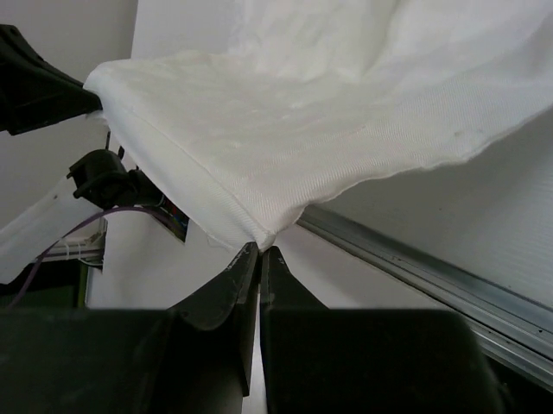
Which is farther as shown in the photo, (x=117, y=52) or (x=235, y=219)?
(x=117, y=52)

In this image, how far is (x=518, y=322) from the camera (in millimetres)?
253

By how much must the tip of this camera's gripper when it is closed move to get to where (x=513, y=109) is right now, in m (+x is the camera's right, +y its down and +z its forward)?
(0.168, -0.087, 0.078)

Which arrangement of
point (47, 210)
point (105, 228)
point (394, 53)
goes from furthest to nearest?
point (105, 228) > point (47, 210) > point (394, 53)

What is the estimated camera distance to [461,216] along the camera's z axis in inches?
10.98

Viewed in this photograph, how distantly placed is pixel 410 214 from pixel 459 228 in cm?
4.3

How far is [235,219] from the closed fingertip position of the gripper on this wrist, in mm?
24

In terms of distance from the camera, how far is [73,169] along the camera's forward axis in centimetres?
53.1

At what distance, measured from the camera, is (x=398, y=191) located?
316 millimetres

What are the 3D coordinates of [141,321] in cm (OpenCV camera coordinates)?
(-1.4, 1.1, 3.4)

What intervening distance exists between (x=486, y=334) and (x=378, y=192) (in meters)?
0.149

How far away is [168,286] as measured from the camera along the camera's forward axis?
2.084 ft

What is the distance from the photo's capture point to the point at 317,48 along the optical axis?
0.346 metres

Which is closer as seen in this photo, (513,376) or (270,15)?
(513,376)

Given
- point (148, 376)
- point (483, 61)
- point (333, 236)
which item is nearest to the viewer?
point (148, 376)

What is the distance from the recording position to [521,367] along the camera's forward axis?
249mm

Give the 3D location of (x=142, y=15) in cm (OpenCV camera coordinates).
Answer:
(-26.7, -39.0, 66.3)

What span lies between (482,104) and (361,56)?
0.128 metres

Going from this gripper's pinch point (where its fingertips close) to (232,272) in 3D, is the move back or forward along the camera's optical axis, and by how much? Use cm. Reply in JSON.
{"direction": "back", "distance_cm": 4.4}

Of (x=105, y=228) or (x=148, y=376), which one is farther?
(x=105, y=228)

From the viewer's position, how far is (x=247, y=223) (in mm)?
157

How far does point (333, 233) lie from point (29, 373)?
0.350 m

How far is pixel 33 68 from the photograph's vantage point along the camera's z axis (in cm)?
33.7

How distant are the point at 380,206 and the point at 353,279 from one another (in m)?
0.080

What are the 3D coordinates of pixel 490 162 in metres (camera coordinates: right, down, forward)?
(0.167, -0.039, 0.263)

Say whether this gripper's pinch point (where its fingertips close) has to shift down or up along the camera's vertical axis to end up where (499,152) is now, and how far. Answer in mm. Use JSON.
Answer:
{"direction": "up", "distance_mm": 63}

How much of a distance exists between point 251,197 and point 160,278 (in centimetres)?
55.9
